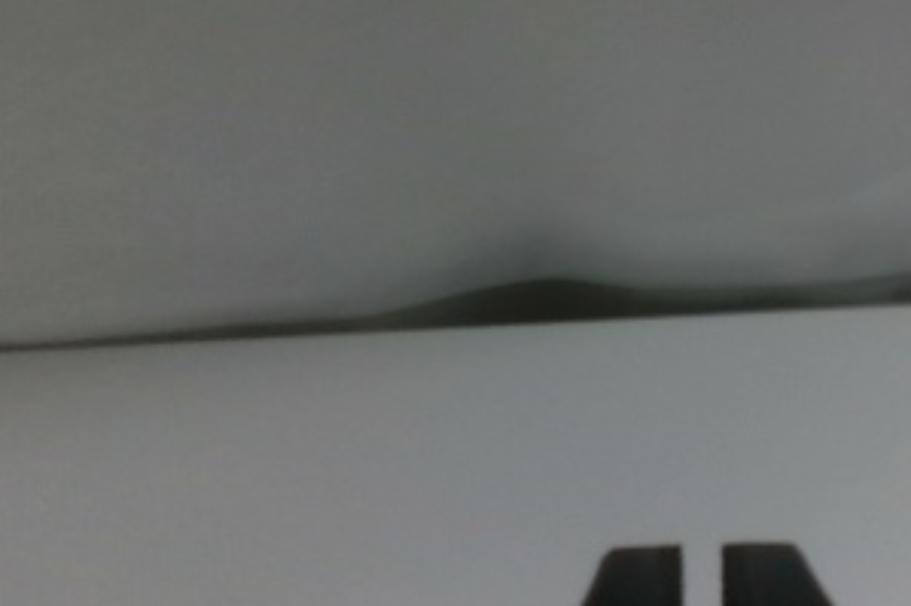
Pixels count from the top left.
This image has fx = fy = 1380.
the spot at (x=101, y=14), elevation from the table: 172 mm
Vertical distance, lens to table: 482 mm
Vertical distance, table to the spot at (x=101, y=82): 143 mm
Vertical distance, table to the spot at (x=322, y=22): 161 mm
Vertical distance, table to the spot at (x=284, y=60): 145 mm
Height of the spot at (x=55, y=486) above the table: 0 mm
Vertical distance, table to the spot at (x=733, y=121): 90 mm
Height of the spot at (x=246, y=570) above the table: 0 mm
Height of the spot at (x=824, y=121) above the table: 84 mm
